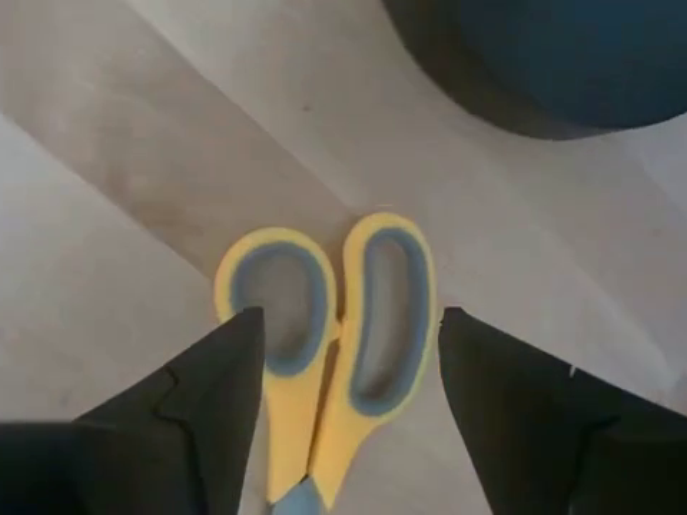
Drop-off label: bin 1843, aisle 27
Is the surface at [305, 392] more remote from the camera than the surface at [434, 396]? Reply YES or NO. NO
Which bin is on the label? The label says bin 1843.
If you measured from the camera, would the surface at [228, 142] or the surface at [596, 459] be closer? the surface at [596, 459]
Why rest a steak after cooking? Resting a steak helps it hold on to more of its juices when it is cut.
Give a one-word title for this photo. Scissors
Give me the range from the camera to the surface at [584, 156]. ~18.9cm
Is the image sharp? No, the image looks somewhat soft and blurry.
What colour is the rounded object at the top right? The rounded object at the top right is dark blue.
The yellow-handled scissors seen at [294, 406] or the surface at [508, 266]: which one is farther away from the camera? the surface at [508, 266]
